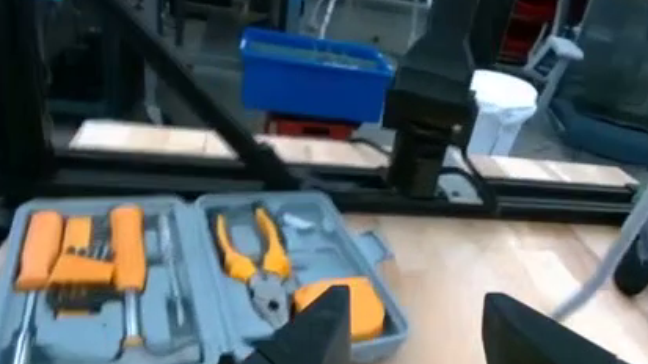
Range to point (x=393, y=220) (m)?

0.512

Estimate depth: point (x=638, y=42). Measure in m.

2.058

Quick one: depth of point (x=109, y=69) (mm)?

2207

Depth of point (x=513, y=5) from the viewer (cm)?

395.6

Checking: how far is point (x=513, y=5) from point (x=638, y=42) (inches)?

81.3

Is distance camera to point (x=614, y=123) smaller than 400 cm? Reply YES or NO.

YES

